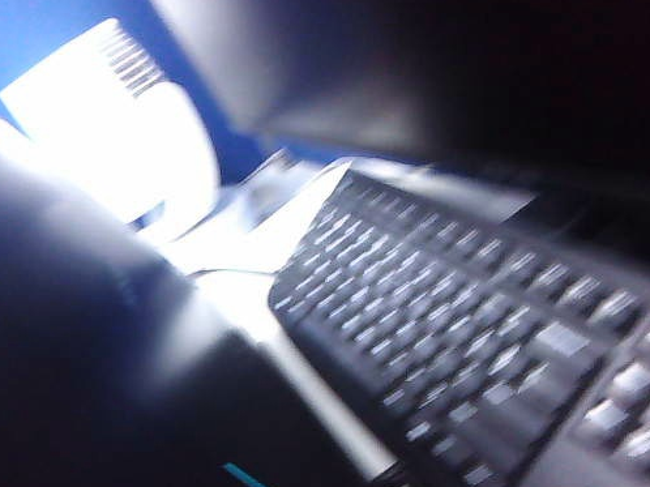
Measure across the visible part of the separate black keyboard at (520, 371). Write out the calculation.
Real size ≈ 14.2 cm
Endpoints: (423, 486), (613, 263)
Apparent size = sqrt((613 - 423)^2 + (486 - 263)^2) = 293 px
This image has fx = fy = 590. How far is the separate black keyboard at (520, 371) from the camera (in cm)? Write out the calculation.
Depth = focal length * real size / apparent size = 590 * 14.2 / 293 = 28.6 cm
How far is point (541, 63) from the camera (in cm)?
19.6
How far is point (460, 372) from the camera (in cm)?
32.0
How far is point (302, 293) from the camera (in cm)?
46.7
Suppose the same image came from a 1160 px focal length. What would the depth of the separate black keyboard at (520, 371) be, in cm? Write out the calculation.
Depth = focal length * real size / apparent size = 1160 * 14.2 / 293 = 56.2 cm
